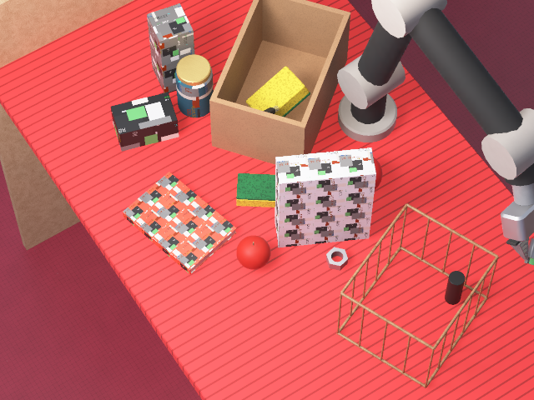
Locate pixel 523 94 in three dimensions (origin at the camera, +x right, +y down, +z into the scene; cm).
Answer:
(69.4, -28.5, 433.5)

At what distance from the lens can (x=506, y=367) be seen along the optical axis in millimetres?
3084

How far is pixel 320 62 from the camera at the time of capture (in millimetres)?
3443

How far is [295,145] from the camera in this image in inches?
126.95

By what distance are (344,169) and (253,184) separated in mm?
295

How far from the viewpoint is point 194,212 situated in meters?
3.235

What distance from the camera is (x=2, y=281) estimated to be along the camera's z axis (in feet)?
13.274

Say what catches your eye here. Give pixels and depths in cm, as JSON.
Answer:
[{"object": "jar", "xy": [193, 86], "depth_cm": 327.2}, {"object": "nut", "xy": [339, 253], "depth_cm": 319.7}]

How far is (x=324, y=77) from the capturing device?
3.220 metres

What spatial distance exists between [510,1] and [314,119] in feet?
4.682

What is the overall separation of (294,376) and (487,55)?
5.295 feet

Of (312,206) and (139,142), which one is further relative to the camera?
(139,142)

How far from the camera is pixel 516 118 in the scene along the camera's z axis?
293.9cm

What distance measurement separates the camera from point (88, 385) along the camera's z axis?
390.2cm

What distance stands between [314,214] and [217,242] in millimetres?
217

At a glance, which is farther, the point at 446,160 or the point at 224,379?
the point at 446,160

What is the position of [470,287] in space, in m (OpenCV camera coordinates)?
(0.401, 0.172, 3.165)

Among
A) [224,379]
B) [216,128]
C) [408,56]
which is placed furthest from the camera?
[408,56]
